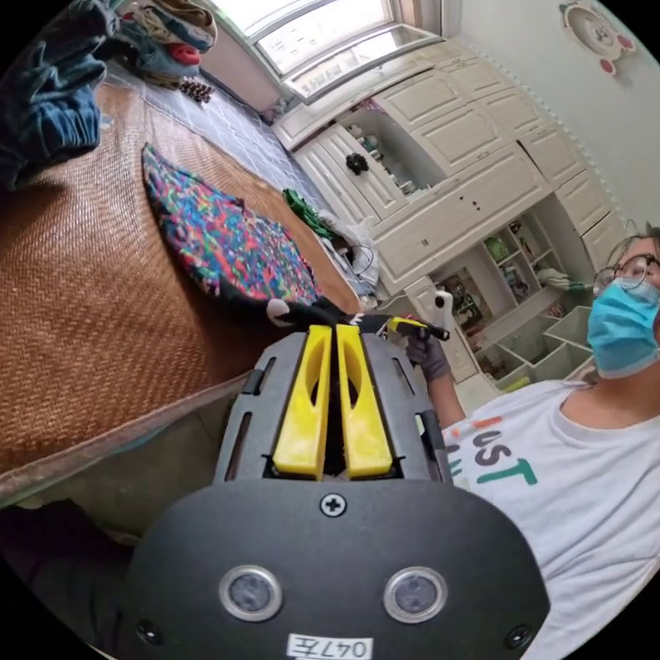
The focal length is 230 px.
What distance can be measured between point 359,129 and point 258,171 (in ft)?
7.141

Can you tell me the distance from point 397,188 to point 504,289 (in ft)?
6.829

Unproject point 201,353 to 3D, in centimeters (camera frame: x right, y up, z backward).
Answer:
(-17.4, -3.2, -28.8)

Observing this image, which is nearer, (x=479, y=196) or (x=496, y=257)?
(x=479, y=196)

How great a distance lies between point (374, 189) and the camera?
228.9cm

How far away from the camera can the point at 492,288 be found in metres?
2.811

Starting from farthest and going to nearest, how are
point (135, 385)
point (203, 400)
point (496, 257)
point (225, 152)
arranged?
point (496, 257)
point (225, 152)
point (203, 400)
point (135, 385)

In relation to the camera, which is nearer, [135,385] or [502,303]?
[135,385]

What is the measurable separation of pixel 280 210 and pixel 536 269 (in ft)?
11.631

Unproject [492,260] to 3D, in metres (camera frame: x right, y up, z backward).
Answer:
(2.198, 0.930, -2.611)

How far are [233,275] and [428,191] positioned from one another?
2509mm

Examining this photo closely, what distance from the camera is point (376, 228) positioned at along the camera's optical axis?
2.346 meters

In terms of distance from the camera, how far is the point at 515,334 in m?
2.688

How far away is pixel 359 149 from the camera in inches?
88.30

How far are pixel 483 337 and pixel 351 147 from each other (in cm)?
301.5

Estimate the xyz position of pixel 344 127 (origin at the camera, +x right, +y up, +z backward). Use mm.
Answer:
(170, 2629, -2347)

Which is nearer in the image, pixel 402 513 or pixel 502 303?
pixel 402 513

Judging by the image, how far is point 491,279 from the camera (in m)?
2.797

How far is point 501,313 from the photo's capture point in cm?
281.0

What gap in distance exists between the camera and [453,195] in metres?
2.037

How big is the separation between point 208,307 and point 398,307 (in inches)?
89.02

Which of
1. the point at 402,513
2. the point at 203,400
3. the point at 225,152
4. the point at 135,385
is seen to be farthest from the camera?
the point at 225,152

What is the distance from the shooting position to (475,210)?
200.3 cm
